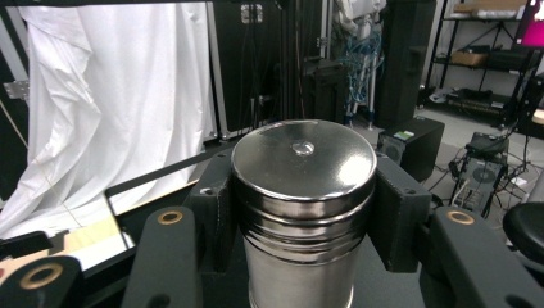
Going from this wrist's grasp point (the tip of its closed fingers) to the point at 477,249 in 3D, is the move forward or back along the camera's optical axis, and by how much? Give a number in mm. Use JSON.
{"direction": "back", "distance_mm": 58}

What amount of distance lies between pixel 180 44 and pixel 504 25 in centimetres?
261.5

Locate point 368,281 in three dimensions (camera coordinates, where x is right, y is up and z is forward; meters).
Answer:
(0.068, -0.090, 0.194)

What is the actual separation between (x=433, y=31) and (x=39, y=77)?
2.910 metres

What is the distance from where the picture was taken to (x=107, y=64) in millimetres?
1410

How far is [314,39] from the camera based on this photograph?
2197 millimetres

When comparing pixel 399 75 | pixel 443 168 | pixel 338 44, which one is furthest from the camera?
pixel 338 44

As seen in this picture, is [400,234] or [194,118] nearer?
[400,234]

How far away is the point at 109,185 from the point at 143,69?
67.2cm

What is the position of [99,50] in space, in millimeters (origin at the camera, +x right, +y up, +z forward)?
(-855, 508, 1372)

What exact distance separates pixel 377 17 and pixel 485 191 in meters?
1.446

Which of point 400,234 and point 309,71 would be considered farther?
point 309,71

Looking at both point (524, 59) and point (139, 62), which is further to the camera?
point (524, 59)

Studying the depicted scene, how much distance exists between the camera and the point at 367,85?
2.195 metres

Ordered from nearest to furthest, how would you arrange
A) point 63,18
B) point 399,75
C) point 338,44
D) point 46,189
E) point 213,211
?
point 213,211
point 63,18
point 46,189
point 399,75
point 338,44

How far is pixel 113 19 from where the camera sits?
1362 mm

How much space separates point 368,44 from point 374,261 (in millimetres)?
2163

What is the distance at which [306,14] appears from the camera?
2.060m

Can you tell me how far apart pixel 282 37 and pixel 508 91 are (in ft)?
7.683

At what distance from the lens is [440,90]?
2741 mm

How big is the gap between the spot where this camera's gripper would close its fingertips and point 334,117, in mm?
2036

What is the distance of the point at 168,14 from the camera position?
146.0cm

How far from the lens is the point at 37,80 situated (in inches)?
48.99

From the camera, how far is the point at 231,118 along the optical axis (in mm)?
2005

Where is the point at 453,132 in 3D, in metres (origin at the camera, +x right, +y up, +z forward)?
(1.477, 0.164, 2.252)

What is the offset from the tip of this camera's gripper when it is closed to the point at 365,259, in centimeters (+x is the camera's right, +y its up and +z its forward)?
(6.2, -7.5, 9.9)

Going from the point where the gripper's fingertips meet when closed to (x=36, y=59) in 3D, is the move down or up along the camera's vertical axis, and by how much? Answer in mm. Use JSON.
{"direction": "up", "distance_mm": 418}
